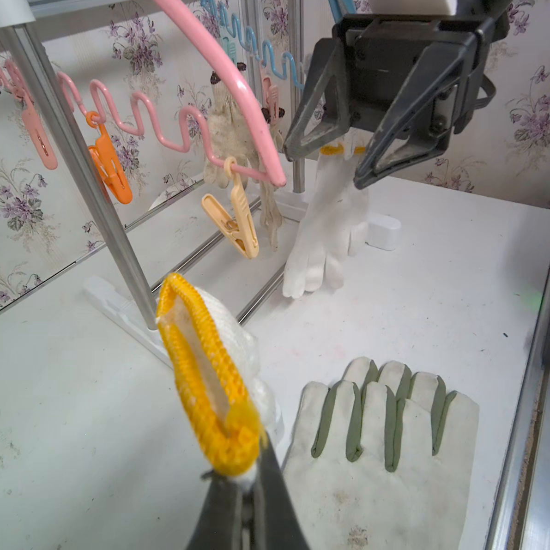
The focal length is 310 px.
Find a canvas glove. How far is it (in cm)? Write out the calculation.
Location: (379, 464)
Endpoints: (290, 446), (471, 471)
Span in pixels = sqrt((471 - 290)^2 + (471 - 446)^2) = 183 px
True span ≈ 17.4 cm
Depth = focal length * true span / span in pixels = 310 * 17.4 / 183 = 29.5 cm
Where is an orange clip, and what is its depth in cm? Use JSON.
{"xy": [111, 175], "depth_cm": 29.2}
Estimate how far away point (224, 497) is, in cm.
6.8
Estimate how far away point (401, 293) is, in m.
0.473
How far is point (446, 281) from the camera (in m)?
0.478
